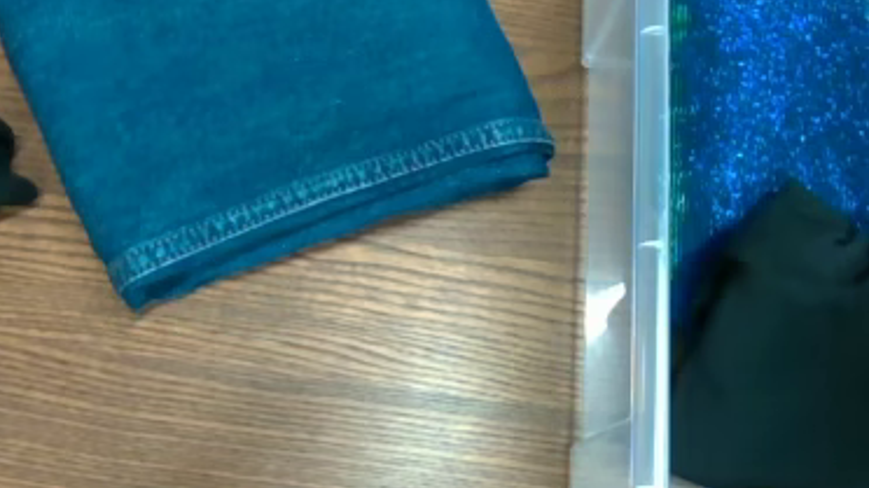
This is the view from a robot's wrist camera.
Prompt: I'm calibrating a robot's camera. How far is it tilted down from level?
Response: 72 degrees

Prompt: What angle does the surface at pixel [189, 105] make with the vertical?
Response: 87 degrees

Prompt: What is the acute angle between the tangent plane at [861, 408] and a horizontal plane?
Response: 11 degrees

